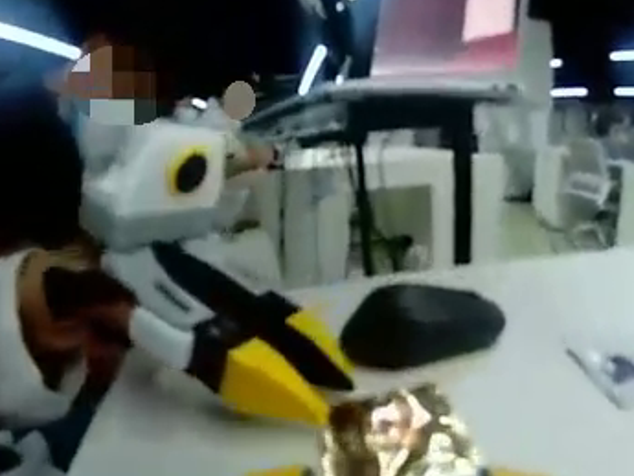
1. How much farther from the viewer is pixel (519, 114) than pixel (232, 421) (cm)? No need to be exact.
Approximately 356 centimeters.
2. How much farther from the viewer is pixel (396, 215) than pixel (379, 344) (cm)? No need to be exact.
Approximately 182 centimeters.
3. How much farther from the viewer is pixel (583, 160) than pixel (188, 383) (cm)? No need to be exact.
Approximately 248 centimeters.
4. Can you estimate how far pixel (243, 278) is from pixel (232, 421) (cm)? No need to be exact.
Approximately 8 centimeters.
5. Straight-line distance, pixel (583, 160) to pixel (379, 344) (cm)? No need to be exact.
Approximately 341 centimeters.
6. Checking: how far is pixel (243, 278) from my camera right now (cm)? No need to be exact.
Approximately 22 centimeters.
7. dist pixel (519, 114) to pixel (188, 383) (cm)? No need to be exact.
Approximately 446 centimeters.
